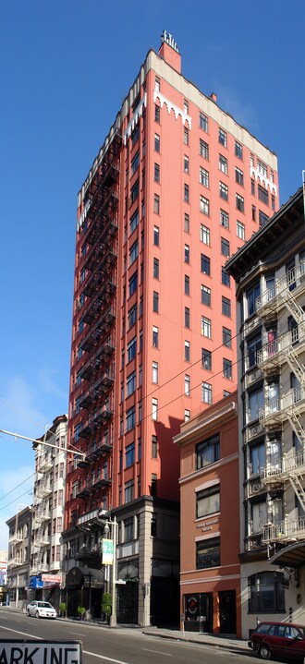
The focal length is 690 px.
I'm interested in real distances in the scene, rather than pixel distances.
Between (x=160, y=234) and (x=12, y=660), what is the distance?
5565 cm

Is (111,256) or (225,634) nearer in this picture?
(225,634)

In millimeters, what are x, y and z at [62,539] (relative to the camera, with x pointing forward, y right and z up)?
(74188, -9737, -22471)

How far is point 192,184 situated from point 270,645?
4800cm

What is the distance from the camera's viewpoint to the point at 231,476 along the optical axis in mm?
40719

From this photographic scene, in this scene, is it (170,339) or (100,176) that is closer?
(170,339)

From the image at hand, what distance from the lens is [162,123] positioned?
64.8 metres

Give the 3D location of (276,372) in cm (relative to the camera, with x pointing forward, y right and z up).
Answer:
(3741, 677, -222)

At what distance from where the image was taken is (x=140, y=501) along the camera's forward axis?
2020 inches

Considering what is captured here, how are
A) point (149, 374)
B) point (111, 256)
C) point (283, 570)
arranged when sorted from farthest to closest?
1. point (111, 256)
2. point (149, 374)
3. point (283, 570)

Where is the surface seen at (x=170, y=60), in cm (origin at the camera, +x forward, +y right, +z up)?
(6931, 182, 2743)

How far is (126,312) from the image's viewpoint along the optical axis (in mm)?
62000

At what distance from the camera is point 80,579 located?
5653 centimetres

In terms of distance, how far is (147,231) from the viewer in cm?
5972

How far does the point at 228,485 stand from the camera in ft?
134

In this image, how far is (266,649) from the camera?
25.9 m

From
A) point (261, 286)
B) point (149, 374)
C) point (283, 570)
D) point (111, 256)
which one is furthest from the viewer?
point (111, 256)

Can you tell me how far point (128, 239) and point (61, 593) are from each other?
120 feet

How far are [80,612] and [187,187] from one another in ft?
127

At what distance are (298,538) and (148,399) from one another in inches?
933

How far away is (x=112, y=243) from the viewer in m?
69.2

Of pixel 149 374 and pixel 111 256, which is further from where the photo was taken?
pixel 111 256

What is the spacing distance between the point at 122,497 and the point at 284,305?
996 inches
